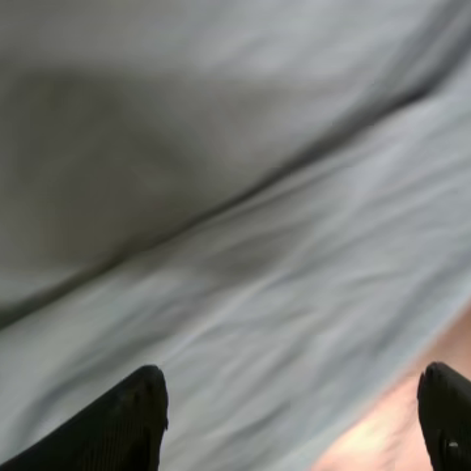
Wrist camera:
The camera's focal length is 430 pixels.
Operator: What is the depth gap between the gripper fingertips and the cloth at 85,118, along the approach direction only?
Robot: 0.119 metres
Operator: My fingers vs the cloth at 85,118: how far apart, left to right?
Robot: left by 0.091 metres
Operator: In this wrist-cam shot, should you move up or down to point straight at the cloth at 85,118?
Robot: up
